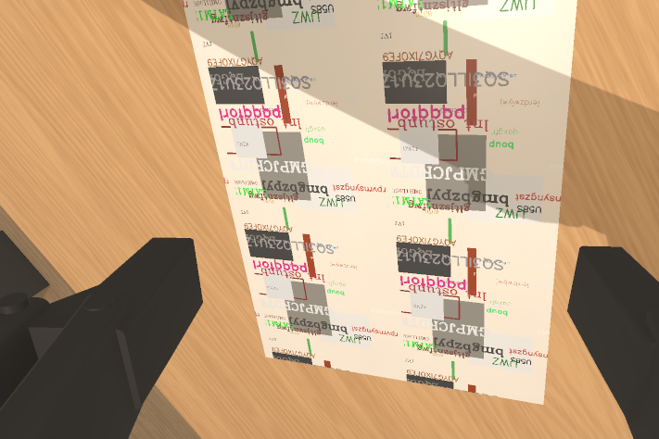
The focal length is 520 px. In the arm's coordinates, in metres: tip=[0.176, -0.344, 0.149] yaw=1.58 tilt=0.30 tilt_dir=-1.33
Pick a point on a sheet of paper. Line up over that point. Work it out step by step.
Sheet of paper: at (395, 179)
Where the gripper would land: (484, 94)
Error right in the image ≈ -0.045 m
Error up in the image ≈ -0.054 m
Image right, in the arm's axes = (cos(yaw), sin(yaw)) = (cos(1.58), sin(1.58)) = (-0.009, 1.000)
Image up, in the arm's axes = (-sin(yaw), cos(yaw)) = (-1.000, -0.009)
Move = error right × image right + error up × image up = -0.045 × (-0.009, 1.000) + (-0.054) × (-1.000, -0.009) = (0.054, -0.045) m
Target = tip + move = (0.176, -0.344) + (0.054, -0.045) = (0.230, -0.389) m
Length of the move = √(0.054² + (-0.045)²) = 0.070 m
Lined up before the move (within 0.02 m)? 0.070 ≥ 0.02, so no
